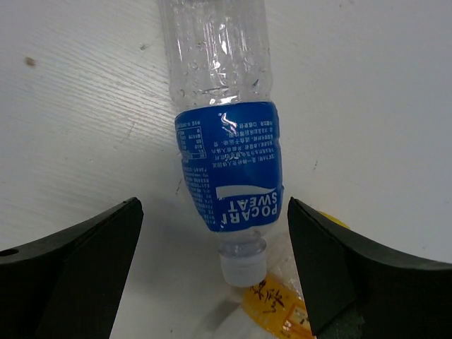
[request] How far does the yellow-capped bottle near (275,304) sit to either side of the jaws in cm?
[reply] 3.8cm to the right
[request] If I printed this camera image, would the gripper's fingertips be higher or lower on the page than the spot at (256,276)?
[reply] Higher
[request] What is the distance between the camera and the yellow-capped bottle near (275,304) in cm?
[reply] About 17.7cm
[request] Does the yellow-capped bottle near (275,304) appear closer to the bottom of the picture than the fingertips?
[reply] Yes
